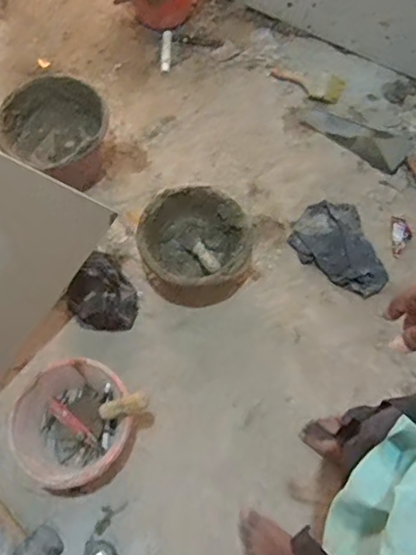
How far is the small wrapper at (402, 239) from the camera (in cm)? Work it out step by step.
Edges: (397, 217), (398, 257)
Physical span ≈ 10.1 cm
Span in the image = √((398 - 397)² + (257 - 217)²) = 40 px
Focal length ≈ 550 px
Distance from the camera = focal length · physical span / span in the image = 550 · 10.1 / 40 = 138.9 cm
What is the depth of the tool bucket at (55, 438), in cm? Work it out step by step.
Edges: (69, 359), (69, 494)
Physical span ≈ 28.7 cm
Span in the image = 494 - 359 = 135 px
Distance from the camera = focal length · physical span / span in the image = 550 · 28.7 / 135 = 116.9 cm
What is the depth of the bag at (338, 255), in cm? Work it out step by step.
Edges: (319, 201), (366, 298)
Physical span ≈ 26.7 cm
Span in the image = √((366 - 319)² + (298 - 201)²) = 108 px
Distance from the camera = focal length · physical span / span in the image = 550 · 26.7 / 108 = 136.0 cm
